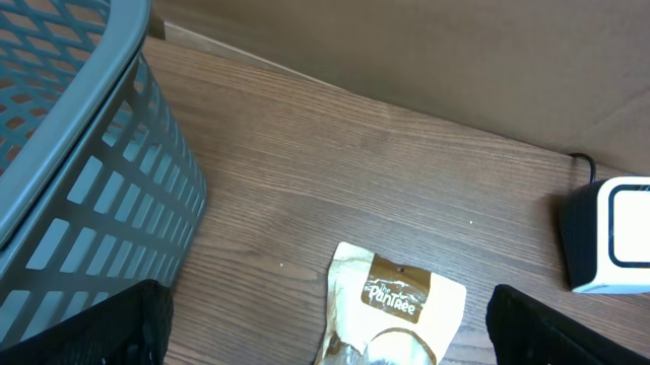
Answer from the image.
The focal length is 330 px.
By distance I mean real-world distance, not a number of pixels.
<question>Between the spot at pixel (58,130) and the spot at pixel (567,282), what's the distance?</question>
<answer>They're about 19.4 inches apart.</answer>
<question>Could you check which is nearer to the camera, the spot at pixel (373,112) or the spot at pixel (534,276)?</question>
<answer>I'd say the spot at pixel (534,276).</answer>
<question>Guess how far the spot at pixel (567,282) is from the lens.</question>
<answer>Estimated at 15.3 inches.</answer>
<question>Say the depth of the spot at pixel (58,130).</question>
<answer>5.4 inches.</answer>
